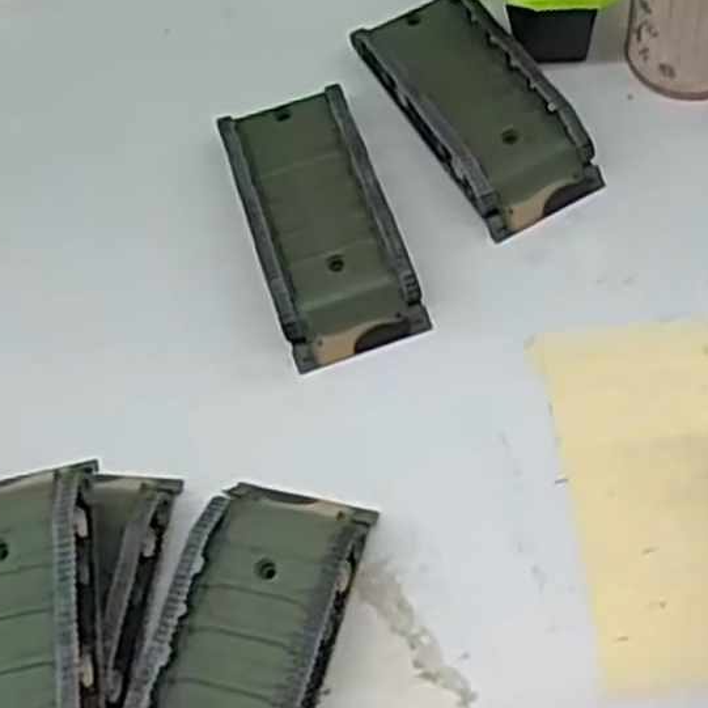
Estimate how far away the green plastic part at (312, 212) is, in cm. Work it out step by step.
Opposite edges: (282, 104), (366, 352)
Physical span ≈ 8.4 cm
Span in the image = √((366 - 282)² + (352 - 104)²) = 262 px
Focal length ≈ 1040 px
Depth = focal length × physical span / span in the image = 1040 × 8.4 / 262 = 33.3 cm
